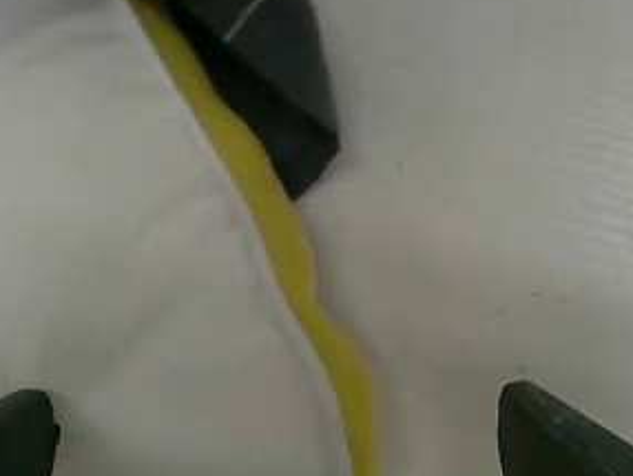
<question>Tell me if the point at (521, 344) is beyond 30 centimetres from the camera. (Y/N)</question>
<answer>N</answer>
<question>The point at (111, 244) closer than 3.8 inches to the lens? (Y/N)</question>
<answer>N</answer>
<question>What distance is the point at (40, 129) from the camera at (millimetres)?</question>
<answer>The depth is 155 millimetres.</answer>
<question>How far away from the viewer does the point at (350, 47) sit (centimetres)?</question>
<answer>I'd estimate 21.3 centimetres.</answer>
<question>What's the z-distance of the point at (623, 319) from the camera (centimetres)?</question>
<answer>It's roughly 19.2 centimetres from the lens.</answer>
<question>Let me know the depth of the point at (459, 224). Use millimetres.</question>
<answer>About 203 millimetres from the camera.</answer>
